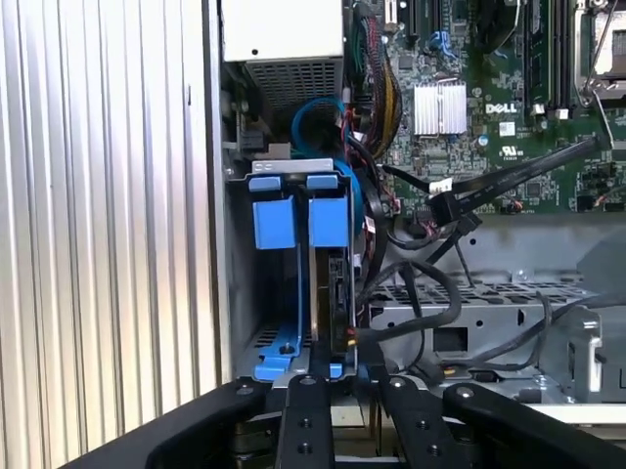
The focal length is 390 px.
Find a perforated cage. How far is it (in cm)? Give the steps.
Position in the image: (290, 83)
Opposite edges: (259, 87), (340, 83)
Size in pixels = sqrt((340 - 259)^2 + (87 - 83)^2) = 81 px
True size ≈ 4.9 cm
Depth = focal length * true size / size in pixels = 390 * 4.9 / 81 = 23.6 cm
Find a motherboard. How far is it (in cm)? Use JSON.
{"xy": [431, 39], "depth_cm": 32.1}
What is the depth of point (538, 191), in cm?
33.4
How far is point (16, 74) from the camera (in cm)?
37.3
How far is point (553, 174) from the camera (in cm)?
33.3
